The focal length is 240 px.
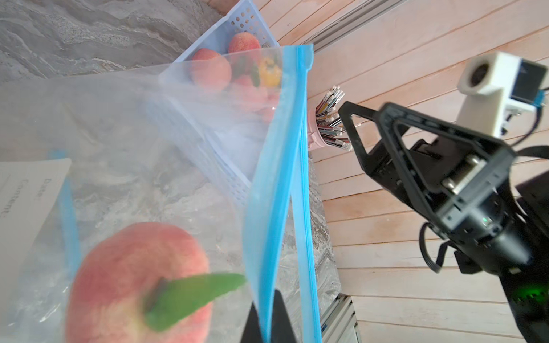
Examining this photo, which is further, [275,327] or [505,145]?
[505,145]

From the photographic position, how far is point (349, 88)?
2.252 ft

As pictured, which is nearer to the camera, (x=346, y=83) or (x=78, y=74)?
(x=78, y=74)

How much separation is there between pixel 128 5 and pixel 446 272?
2.712ft

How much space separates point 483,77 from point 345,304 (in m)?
0.656

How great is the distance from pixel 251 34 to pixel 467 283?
0.715 meters

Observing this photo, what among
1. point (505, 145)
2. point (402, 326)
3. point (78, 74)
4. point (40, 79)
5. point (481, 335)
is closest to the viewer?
point (505, 145)

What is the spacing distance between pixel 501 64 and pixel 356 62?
0.517 meters

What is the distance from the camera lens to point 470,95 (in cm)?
22.2

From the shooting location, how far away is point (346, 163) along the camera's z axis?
700mm

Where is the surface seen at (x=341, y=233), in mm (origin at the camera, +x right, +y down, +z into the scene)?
(197, 172, 732)

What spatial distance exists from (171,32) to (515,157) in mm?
470

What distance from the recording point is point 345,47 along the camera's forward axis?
0.680m

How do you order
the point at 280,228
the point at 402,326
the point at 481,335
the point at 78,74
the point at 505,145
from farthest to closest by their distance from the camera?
1. the point at 402,326
2. the point at 481,335
3. the point at 78,74
4. the point at 505,145
5. the point at 280,228

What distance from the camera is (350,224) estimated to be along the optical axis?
71.7 centimetres

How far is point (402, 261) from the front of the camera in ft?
2.148

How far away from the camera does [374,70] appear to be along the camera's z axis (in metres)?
0.649

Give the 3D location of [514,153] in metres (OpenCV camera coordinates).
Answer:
(0.155, -0.011, 0.162)

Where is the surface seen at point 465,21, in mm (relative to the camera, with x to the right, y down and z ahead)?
(427, -314, 548)

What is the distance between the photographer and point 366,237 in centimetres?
69.6

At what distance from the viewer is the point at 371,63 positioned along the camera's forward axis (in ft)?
2.137

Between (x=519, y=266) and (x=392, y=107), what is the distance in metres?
0.185
